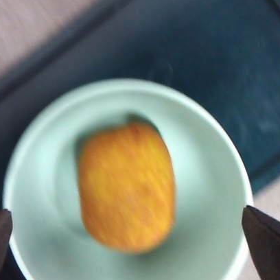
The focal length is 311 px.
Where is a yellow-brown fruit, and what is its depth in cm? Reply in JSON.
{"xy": [125, 186], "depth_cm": 17.0}
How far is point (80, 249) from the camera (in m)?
0.199
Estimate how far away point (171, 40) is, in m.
0.212
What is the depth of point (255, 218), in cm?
11.0
